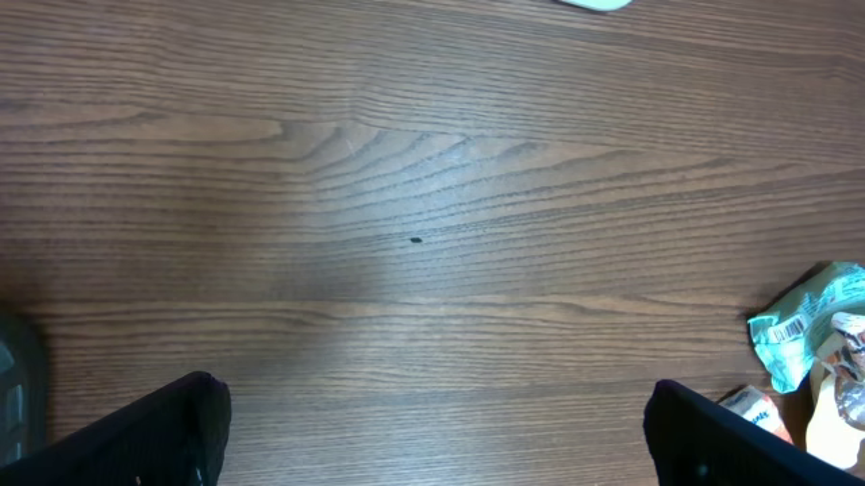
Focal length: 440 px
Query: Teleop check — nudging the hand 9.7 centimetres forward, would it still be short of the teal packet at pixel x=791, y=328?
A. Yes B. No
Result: A
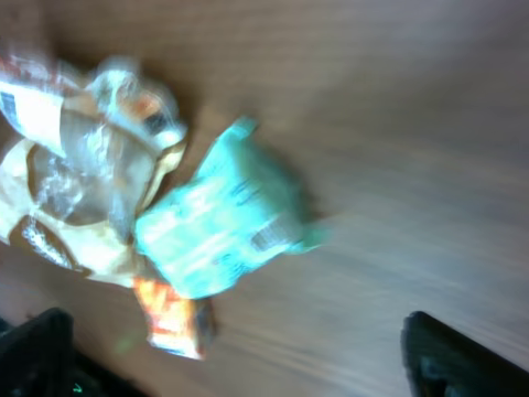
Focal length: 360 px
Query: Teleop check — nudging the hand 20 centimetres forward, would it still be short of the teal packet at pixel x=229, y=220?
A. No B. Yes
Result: A
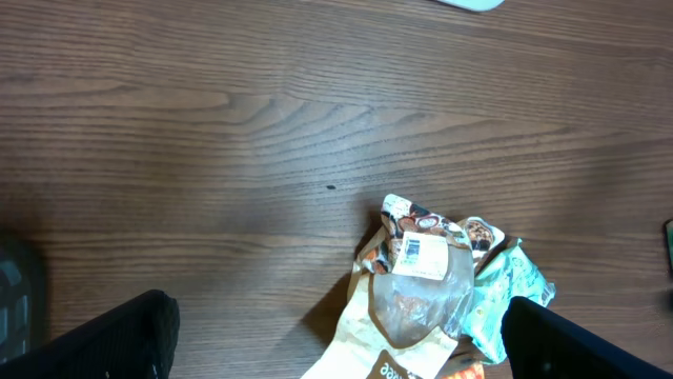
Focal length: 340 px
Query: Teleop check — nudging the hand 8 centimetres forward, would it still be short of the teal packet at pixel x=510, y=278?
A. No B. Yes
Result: B
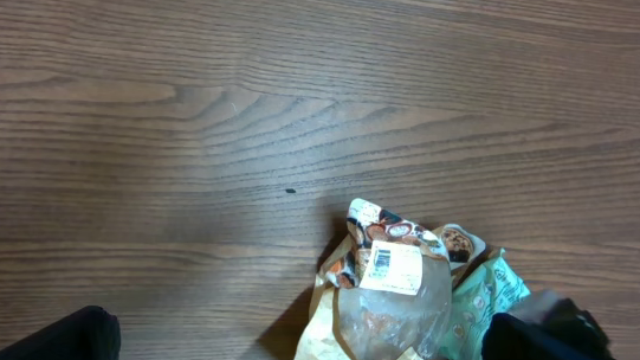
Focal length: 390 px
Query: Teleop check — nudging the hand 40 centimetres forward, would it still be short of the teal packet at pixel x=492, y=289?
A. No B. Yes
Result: A
